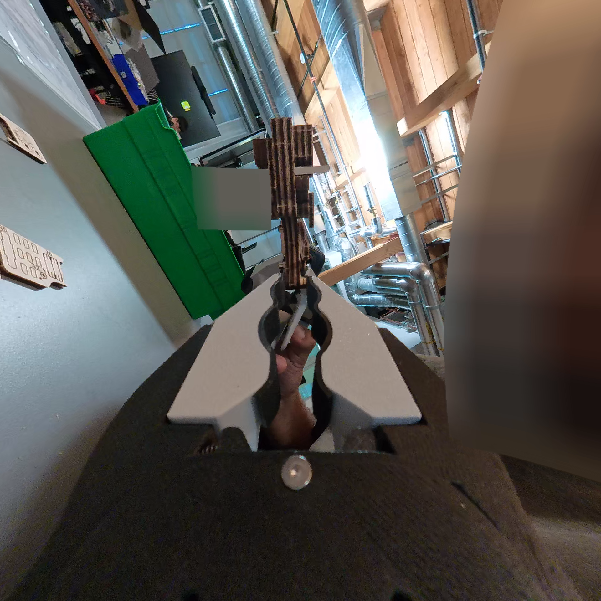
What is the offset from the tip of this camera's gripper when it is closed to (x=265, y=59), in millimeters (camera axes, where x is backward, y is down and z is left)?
(-3925, -3886, 564)

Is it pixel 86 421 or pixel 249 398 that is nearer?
pixel 249 398

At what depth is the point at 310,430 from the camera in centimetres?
36.1

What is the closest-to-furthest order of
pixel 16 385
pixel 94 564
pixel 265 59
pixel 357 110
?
pixel 94 564 → pixel 16 385 → pixel 357 110 → pixel 265 59

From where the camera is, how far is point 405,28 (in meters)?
2.586

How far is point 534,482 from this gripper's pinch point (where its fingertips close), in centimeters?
24.7

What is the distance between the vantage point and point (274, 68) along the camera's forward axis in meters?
4.017

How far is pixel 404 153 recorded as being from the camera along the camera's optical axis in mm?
2588

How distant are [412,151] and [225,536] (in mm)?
3775

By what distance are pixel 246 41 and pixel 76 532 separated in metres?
6.178

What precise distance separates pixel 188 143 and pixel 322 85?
8.492 ft

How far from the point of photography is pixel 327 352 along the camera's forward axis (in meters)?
0.083

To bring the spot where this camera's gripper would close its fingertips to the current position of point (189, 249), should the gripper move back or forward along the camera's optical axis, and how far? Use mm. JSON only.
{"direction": "forward", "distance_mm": 213}

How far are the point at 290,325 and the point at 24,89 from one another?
1.014 ft

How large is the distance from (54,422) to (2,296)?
0.057 metres

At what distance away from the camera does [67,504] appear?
0.299 ft

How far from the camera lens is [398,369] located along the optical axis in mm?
77

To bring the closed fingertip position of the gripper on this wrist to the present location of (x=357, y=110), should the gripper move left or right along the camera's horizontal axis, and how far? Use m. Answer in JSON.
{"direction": "right", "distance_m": 0.573}

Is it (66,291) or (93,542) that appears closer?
(93,542)

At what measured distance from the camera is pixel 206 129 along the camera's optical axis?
4808 millimetres

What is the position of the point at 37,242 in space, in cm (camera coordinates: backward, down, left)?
(-14.2, -3.3, 14.9)

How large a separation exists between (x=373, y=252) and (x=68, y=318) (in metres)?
3.268

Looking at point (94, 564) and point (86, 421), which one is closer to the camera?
point (94, 564)

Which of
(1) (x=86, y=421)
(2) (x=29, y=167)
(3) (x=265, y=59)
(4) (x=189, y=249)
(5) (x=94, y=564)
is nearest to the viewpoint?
(5) (x=94, y=564)

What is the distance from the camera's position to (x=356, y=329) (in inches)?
3.69

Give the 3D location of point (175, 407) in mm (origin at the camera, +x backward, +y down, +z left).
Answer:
(-66, 28, 33)

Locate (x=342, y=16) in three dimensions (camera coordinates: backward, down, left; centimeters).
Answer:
(-220.5, -248.7, -36.8)
